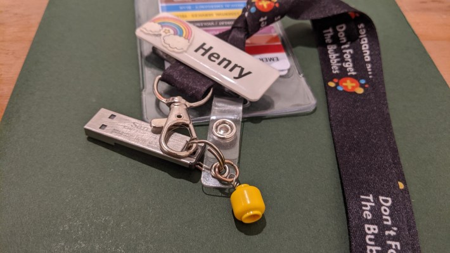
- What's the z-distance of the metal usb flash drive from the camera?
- Approximately 6.3in
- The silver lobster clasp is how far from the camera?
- Approximately 6.3in
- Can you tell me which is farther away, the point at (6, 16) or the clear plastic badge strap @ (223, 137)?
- The point at (6, 16)
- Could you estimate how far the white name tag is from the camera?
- Approximately 6.9in
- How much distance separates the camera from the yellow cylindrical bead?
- Approximately 5.7in
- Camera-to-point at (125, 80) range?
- Approximately 7.2in
